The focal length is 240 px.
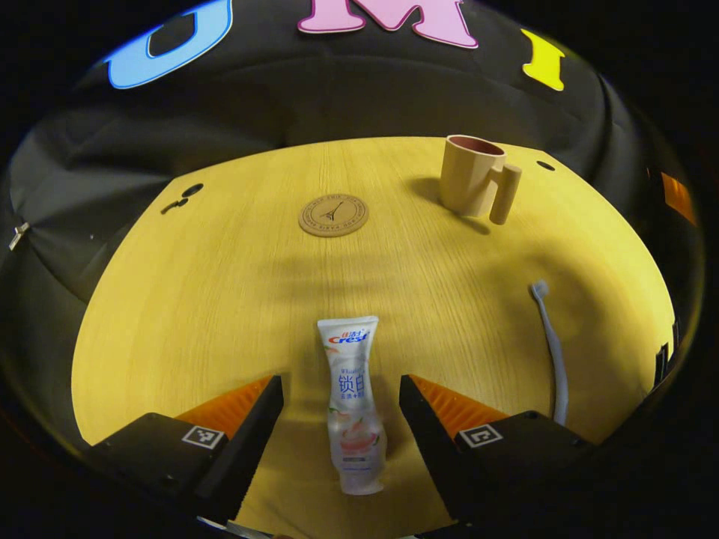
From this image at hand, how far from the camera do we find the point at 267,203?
328 millimetres

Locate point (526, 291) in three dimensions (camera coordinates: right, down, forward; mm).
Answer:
(178, 25, 210)

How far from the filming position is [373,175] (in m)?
0.360

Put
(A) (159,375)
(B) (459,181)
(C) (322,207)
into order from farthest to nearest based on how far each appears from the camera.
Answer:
1. (C) (322,207)
2. (B) (459,181)
3. (A) (159,375)

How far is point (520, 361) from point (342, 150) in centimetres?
49.1

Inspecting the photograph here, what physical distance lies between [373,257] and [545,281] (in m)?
0.206

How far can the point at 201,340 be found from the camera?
0.192 m

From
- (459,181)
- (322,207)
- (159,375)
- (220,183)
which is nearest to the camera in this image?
(159,375)

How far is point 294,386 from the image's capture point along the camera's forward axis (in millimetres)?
167

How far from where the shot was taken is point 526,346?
6.80 inches

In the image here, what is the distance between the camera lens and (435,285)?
223 millimetres

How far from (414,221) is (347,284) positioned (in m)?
0.126

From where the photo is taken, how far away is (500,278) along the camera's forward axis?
22.3 cm

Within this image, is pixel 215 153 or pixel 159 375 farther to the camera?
pixel 215 153

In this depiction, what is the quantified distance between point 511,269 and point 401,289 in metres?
0.132

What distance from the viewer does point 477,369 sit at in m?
0.167

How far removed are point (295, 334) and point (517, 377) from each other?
204 mm

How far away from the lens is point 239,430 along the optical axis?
73 millimetres

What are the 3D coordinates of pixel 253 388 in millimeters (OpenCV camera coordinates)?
(-64, 83, 120)

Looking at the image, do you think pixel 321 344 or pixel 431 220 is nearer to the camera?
pixel 321 344

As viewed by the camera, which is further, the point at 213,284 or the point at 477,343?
the point at 213,284

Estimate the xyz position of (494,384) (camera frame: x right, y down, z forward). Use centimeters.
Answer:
(11.6, 10.7, 15.6)

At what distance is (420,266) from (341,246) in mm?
89
